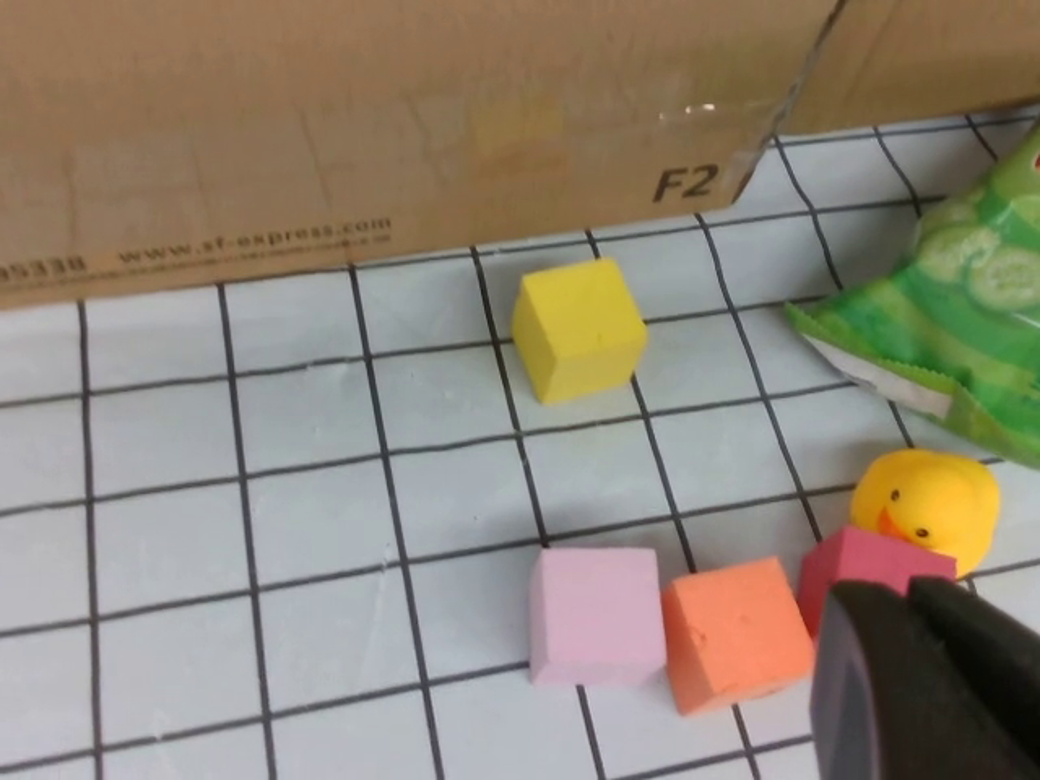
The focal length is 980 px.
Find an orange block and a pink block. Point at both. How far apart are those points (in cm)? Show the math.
Orange block: at (735, 629), depth ≈ 30.6 cm
Pink block: at (597, 624), depth ≈ 29.8 cm
Offset across the image ≈ 4.3 cm
Depth offset = 30.6 - 29.8 = 0.8 cm
Distance = √(offset across the image² + depth offset²) = √(4.3² + 0.8²) = 4.4 cm
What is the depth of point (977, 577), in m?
0.36
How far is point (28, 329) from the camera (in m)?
0.36
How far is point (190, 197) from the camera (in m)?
0.33
